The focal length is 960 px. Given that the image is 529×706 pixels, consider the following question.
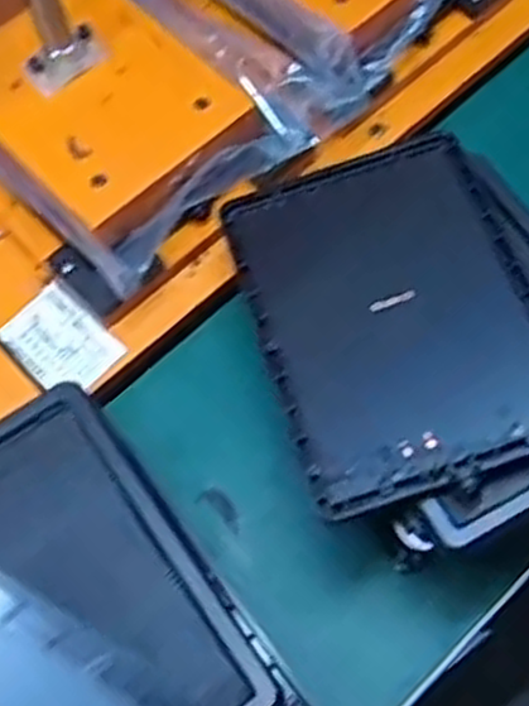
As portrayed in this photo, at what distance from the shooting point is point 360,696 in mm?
401

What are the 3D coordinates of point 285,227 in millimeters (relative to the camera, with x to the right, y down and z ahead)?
(10, -58, 434)

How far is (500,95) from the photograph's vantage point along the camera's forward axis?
1.698ft

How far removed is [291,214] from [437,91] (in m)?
0.136

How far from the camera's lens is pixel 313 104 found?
47.8 cm

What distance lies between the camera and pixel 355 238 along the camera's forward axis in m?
0.427

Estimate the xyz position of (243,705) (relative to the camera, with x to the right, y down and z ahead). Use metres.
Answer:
(-0.007, 0.124, 0.346)

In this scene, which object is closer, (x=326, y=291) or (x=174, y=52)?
(x=326, y=291)

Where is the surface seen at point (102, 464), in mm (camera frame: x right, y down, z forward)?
(-65, 44, 396)

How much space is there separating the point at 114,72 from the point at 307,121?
0.328ft

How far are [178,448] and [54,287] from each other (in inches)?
4.04

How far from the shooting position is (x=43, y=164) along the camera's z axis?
1.471 feet

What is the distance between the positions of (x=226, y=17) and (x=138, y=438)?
9.43 inches

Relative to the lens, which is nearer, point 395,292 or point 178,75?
point 395,292

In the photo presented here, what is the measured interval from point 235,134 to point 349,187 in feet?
0.215

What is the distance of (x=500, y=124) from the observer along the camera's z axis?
20.19 inches

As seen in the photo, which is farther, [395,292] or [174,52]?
[174,52]

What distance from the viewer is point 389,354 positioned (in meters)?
0.400

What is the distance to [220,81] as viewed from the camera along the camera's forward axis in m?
0.464

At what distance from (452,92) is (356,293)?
6.60 inches

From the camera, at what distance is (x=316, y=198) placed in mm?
441
